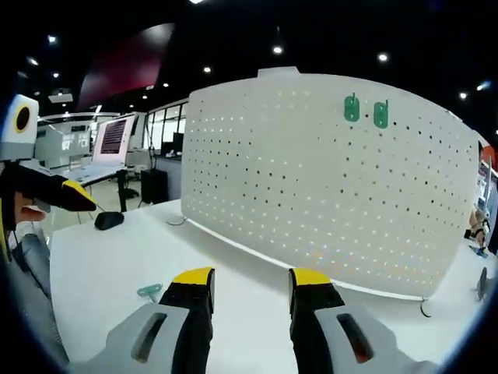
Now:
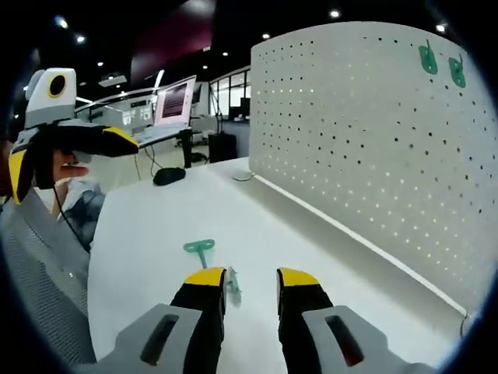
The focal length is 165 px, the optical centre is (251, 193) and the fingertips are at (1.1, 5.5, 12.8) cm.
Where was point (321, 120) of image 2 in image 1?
[247, 169]
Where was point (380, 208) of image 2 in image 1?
[314, 244]
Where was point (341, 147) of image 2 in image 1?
[266, 193]
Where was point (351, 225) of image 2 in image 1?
[289, 261]
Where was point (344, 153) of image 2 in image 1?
[268, 198]
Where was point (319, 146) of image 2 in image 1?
[245, 193]
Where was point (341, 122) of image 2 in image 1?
[265, 171]
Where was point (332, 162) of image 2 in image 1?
[258, 207]
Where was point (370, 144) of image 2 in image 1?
[293, 189]
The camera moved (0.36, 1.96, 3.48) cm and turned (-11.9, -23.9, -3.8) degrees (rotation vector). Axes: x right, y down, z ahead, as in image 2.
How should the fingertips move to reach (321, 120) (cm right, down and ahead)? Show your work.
Match in image 1: (247, 169)
Lens distortion: too large to triangulate
Estimated depth ≈ 24.4 cm
Right of the camera ≈ 12.0 cm
Down from the camera ≈ -12.4 cm
From the fingertips = (right, down, depth) − fingertips = (12.0, -12.4, 24.4) − (1.1, 5.5, 12.8) = (10.9, -17.9, 11.6) cm
Between the fingers? no
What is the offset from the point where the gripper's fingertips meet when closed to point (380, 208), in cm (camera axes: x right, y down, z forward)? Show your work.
Match in image 1: (314, 244)
Lens distortion: too large to triangulate
Estimated depth ≈ 19.5 cm
Right of the camera ≈ 19.6 cm
Down from the camera ≈ 2.3 cm
From the fingertips = (right, down, depth) − fingertips = (19.6, 2.3, 19.5) − (1.1, 5.5, 12.8) = (18.5, -3.2, 6.7) cm
Between the fingers? no
